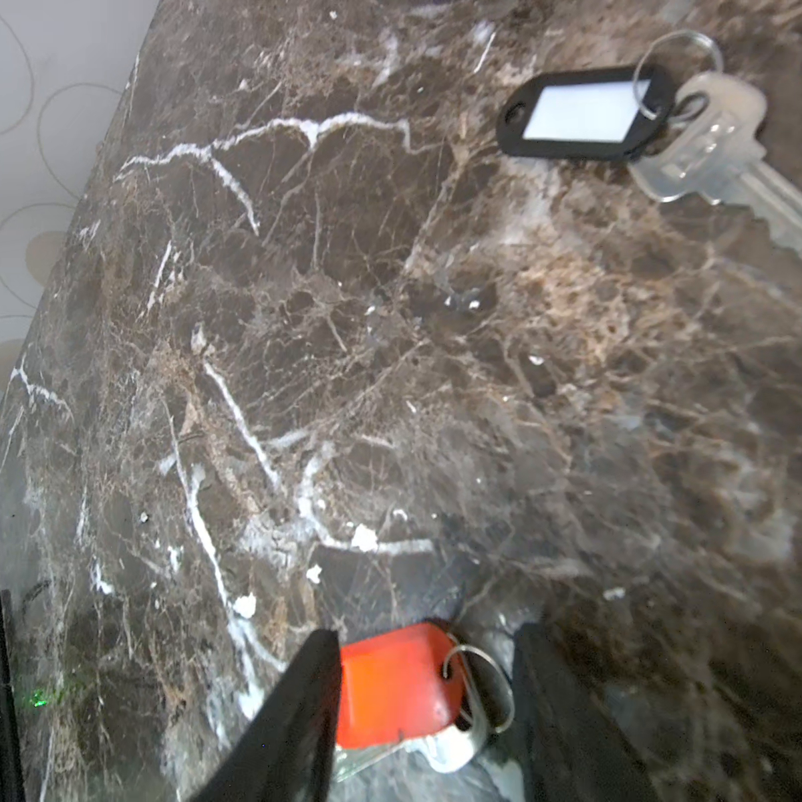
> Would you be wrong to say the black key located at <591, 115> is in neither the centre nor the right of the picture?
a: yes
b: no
a
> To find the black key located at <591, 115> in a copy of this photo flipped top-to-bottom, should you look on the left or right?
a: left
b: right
b
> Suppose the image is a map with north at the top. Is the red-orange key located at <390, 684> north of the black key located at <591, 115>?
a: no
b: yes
a
